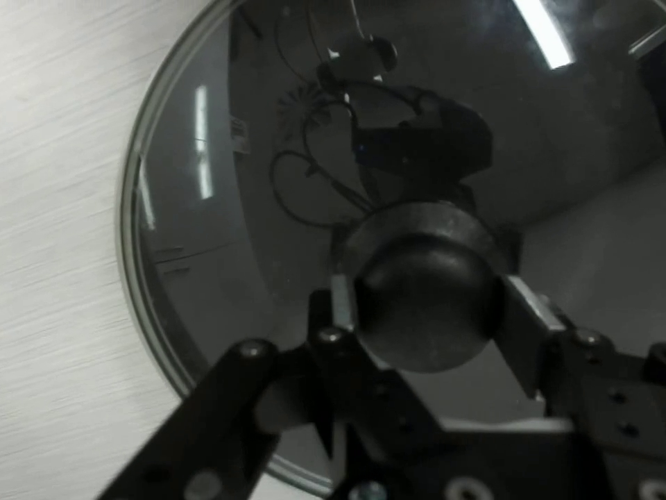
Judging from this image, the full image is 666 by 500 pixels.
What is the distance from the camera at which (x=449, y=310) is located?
16.0cm

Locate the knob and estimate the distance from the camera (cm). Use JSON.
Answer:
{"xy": [429, 305], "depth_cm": 16.0}

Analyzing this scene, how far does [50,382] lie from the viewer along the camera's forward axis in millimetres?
393

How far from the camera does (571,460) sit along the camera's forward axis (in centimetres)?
8.9

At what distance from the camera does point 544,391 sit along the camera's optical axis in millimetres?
136

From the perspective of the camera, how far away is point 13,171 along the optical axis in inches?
13.45

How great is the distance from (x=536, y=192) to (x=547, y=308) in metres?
0.158

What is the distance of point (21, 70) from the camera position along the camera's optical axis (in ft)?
1.048

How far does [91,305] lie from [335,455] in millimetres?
310

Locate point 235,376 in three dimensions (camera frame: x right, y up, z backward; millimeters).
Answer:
(-21, -27, -107)

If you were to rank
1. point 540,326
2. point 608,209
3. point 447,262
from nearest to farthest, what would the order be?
1. point 540,326
2. point 447,262
3. point 608,209

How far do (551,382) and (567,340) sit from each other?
1.3 centimetres

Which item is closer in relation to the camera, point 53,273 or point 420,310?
point 420,310

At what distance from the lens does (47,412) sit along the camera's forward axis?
1.320 feet

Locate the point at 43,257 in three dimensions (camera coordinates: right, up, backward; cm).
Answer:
(-20.5, -0.5, -35.9)

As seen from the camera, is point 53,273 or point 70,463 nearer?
point 53,273

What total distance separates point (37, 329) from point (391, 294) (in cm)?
32.7

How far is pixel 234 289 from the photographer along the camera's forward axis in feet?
1.037
